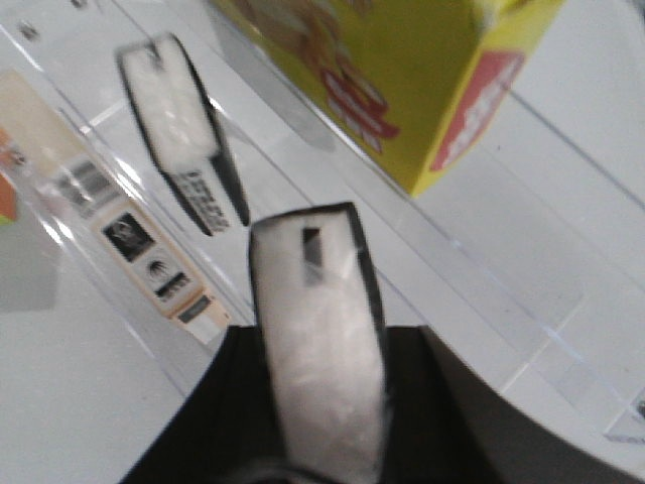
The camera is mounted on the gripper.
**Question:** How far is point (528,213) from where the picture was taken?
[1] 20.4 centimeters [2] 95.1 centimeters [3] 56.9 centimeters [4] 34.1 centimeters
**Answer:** 4

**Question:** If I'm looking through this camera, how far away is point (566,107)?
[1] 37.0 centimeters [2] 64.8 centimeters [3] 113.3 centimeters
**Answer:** 1

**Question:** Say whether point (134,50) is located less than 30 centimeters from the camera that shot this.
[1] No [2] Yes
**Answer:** 2

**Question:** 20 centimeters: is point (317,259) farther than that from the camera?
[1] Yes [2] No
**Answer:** 2

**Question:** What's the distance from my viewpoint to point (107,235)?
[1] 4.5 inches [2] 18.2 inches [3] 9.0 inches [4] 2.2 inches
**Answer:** 3

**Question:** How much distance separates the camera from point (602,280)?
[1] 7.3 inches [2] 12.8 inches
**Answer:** 2

